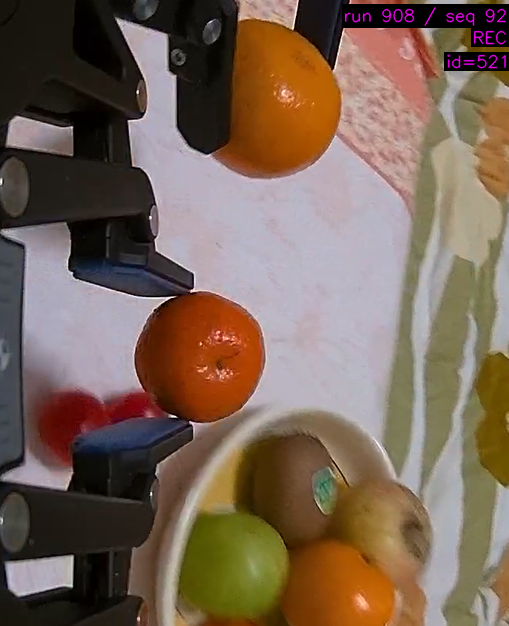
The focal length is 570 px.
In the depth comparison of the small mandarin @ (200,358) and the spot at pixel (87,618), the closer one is the spot at pixel (87,618).
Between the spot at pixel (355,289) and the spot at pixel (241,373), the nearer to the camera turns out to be the spot at pixel (241,373).
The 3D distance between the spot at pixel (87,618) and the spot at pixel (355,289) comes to 34.6cm.
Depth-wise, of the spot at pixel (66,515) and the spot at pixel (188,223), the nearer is the spot at pixel (66,515).
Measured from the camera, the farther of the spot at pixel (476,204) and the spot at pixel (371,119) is the spot at pixel (476,204).
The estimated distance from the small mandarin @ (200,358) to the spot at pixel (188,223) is 17.5cm.
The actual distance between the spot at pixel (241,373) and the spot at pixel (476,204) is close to 97.2cm.
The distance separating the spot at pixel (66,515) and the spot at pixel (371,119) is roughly 43.8cm.
